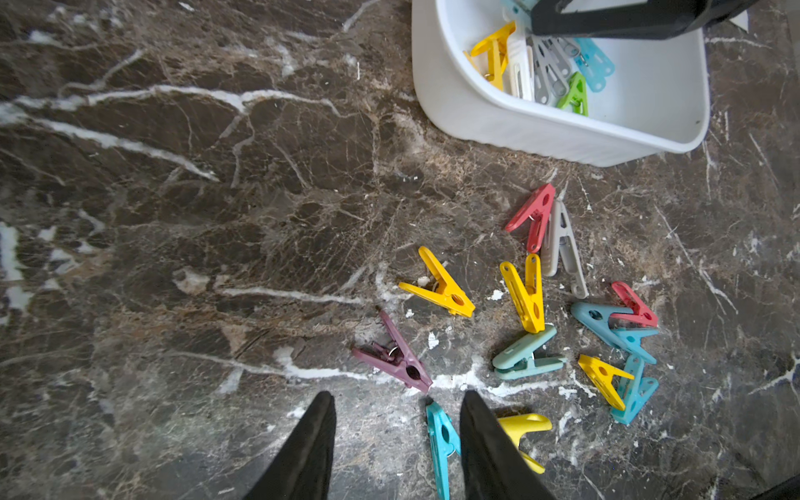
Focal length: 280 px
If the teal clothespin seen at 637,389 were knocked directly away from the blue clothespin seen at 515,363, would it slide toward the right or left edge of the picture? Format: JSON

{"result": "right"}

Is the list [the blue clothespin seen at 515,363, the teal clothespin seen at 637,389] already sorted by image x from smallest to largest, with x growing rightward? Format: JSON

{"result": "yes"}

Would lifting the white storage box seen at 648,111 straight up in the picture leave it on the left side of the image? Format: JSON

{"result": "no"}

